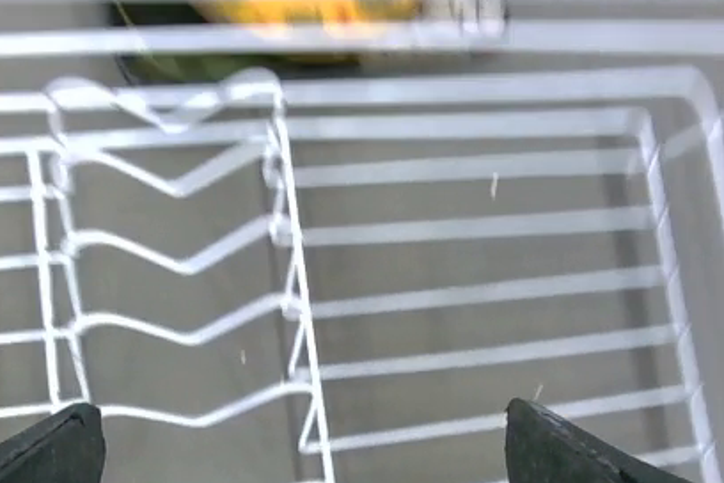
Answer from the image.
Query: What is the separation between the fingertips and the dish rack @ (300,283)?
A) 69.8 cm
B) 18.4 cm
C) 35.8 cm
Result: B
